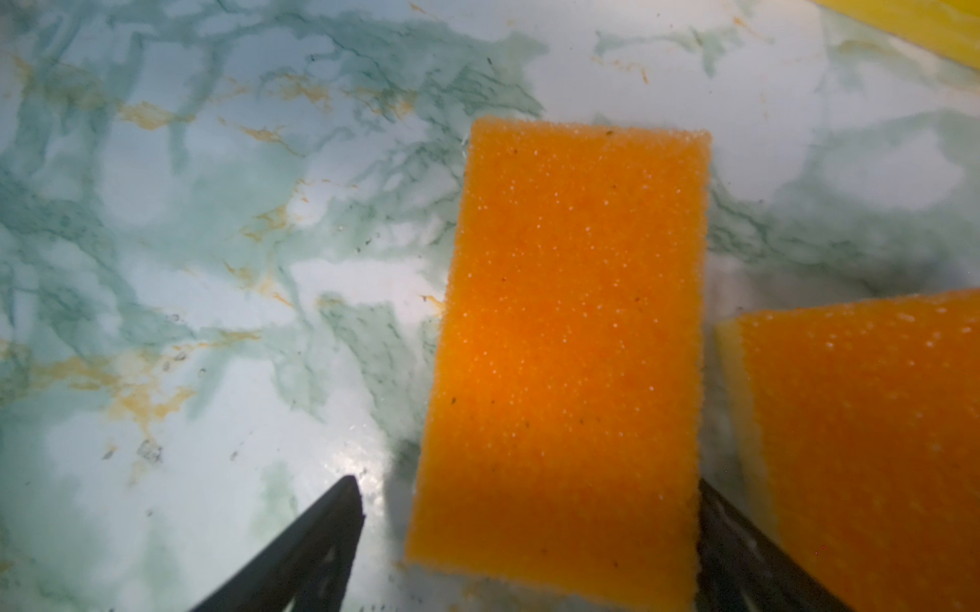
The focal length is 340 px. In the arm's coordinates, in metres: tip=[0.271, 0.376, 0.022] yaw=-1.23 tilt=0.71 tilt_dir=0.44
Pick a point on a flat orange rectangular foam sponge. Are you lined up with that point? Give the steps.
Flat orange rectangular foam sponge: at (572, 328)
Going straight down, the gripper lands at: (507, 495)
Offset right in the image ≈ 0.019 m
Offset up in the image ≈ 0.043 m
Image right, in the arm's axes = (cos(yaw), sin(yaw)) = (cos(-1.23), sin(-1.23)) = (0.334, -0.942)
Image up, in the arm's axes = (-sin(yaw), cos(yaw)) = (0.942, 0.334)
Move = offset right × image right + offset up × image up = 0.019 × (0.334, -0.942) + 0.043 × (0.942, 0.334) = (0.047, -0.004) m
New position = tip + move = (0.271, 0.376) + (0.047, -0.004) = (0.318, 0.372) m
Distance to move = √(0.047² + (-0.004)²) = 0.047 m
Lined up (within 0.02 m)? 0.047 ≥ 0.02, so no
